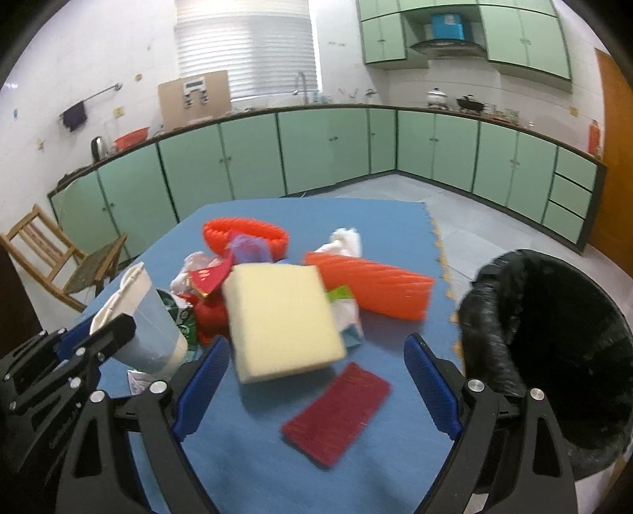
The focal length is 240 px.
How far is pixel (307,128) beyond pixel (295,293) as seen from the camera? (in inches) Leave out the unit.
56.6

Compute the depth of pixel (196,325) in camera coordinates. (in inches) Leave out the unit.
9.3

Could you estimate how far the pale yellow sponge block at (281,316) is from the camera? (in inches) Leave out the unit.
7.5

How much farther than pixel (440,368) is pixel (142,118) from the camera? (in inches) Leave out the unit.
45.5

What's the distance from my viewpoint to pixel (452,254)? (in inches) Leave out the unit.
45.6

